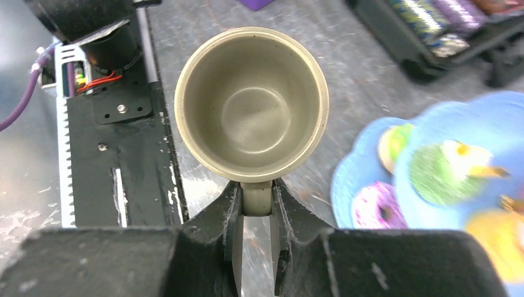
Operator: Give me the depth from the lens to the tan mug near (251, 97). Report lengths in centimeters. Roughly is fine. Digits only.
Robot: 16
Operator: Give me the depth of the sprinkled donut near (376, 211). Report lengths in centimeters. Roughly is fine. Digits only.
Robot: 28
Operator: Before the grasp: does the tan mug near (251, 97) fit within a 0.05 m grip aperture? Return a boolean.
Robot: False
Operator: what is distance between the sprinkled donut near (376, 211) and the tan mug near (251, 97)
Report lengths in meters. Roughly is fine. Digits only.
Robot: 0.20
